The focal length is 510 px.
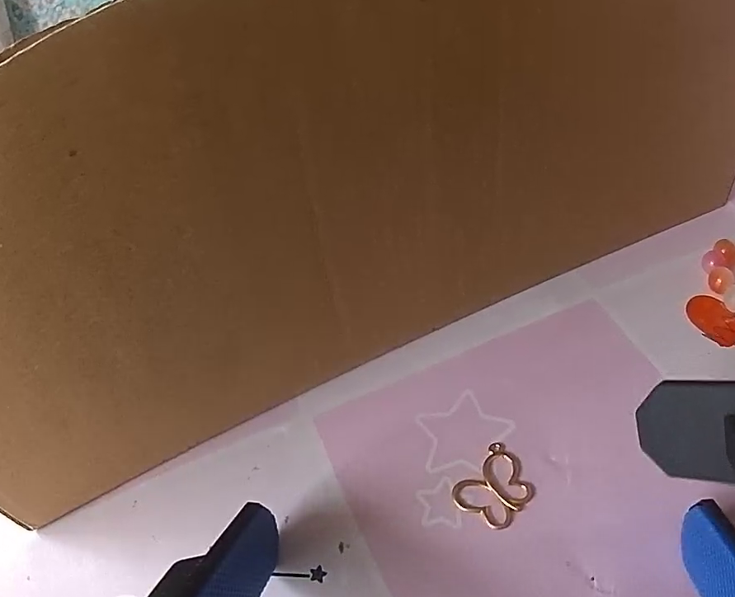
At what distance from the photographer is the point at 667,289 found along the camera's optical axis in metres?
0.145

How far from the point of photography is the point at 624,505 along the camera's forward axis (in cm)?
10.0

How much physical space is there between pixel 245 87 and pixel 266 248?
0.035 m

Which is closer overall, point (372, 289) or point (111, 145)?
point (111, 145)

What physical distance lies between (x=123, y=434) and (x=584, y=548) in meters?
0.116

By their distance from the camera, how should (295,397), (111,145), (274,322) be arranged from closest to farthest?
(111,145), (274,322), (295,397)

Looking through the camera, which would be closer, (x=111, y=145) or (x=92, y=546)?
(x=111, y=145)

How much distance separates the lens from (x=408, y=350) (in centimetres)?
14.4

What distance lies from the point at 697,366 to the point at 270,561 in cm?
12.7

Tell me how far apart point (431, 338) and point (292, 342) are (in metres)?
0.043

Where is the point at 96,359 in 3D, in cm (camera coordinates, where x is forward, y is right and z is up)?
(10.1, -6.2, -1.1)

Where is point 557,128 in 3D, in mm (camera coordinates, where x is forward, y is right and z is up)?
(114, 45, 44)

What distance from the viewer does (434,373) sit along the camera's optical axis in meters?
0.138

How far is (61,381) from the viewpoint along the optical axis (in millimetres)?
99

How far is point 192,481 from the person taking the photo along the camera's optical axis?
12.6 cm

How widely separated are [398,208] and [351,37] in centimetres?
4.2

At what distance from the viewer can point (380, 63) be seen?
8.8cm

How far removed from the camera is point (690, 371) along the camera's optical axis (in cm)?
12.2

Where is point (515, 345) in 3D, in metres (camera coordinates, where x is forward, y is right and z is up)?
(0.140, 0.042, -0.013)

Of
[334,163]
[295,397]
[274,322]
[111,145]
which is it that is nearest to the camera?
[111,145]

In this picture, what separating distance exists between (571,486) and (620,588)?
0.028 metres

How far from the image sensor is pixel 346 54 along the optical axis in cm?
8.4
